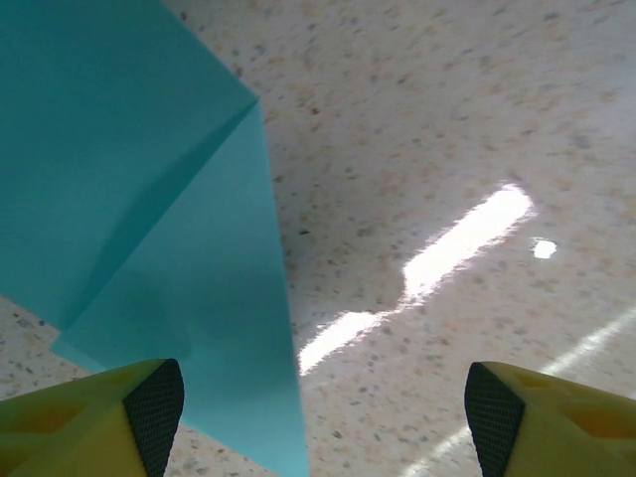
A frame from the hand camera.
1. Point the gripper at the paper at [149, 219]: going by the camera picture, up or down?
up
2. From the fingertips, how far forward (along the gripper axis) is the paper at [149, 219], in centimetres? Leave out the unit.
5.1
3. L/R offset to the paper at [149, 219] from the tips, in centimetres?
left: 5.9
